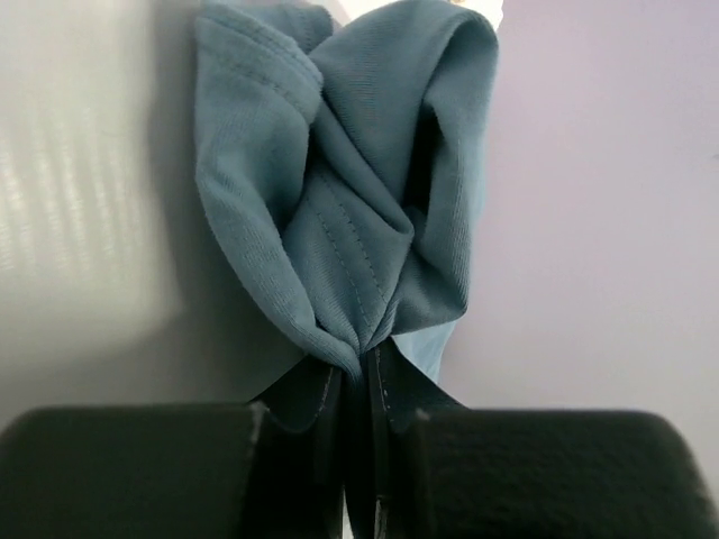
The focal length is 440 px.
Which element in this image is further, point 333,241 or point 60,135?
point 333,241

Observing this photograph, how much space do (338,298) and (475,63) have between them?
7.9 centimetres

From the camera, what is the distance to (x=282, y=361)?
14.5 cm

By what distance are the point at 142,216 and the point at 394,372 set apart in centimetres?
6.3

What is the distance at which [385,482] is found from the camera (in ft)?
0.184

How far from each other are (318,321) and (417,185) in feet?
0.172

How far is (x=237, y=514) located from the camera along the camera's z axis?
33 millimetres

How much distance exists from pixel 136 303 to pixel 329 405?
1.84 inches

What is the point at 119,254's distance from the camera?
0.284 ft

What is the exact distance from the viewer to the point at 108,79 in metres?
0.080

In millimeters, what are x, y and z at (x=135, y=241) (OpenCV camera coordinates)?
(-47, -7, 90)

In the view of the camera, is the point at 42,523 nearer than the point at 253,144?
Yes

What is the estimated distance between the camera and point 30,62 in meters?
0.068

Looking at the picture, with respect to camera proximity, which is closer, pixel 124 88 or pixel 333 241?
pixel 124 88

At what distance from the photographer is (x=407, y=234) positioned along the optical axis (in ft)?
0.407

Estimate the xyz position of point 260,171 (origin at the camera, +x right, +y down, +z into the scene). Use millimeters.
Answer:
(-25, -26, 108)

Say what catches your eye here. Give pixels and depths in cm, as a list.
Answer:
- blue-grey t-shirt (360, 213): 12.2 cm

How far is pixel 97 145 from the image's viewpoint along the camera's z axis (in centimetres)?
7.9
